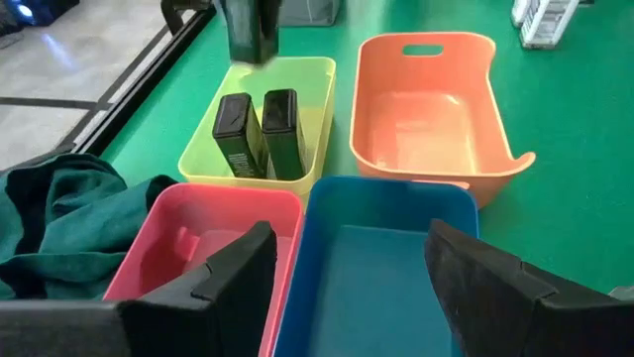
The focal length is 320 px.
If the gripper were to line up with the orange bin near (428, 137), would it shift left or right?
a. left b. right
b. right
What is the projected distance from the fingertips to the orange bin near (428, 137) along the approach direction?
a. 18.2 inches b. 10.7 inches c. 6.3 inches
b. 10.7 inches
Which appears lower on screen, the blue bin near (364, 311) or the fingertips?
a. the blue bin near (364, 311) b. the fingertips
a. the blue bin near (364, 311)
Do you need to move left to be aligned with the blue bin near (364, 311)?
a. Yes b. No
b. No
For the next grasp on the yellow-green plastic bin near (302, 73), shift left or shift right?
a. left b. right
a. left
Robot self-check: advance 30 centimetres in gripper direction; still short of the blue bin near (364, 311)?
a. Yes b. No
b. No
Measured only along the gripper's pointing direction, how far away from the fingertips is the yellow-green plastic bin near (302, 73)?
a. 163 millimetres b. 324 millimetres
b. 324 millimetres
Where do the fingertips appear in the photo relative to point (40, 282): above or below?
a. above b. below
a. above
